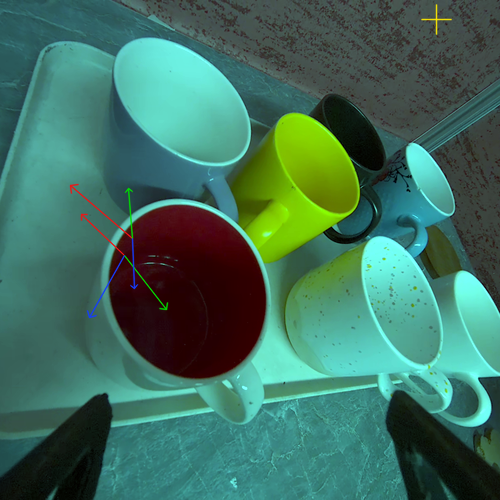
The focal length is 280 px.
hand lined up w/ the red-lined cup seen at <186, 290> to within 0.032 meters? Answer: No.
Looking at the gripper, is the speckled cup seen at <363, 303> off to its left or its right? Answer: Right.
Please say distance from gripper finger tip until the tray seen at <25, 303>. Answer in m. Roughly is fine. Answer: 0.15 meters.
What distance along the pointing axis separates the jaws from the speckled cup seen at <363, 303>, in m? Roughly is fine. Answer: 0.08 meters.
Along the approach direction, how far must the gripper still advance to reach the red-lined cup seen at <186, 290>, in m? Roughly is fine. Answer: 0.11 meters.
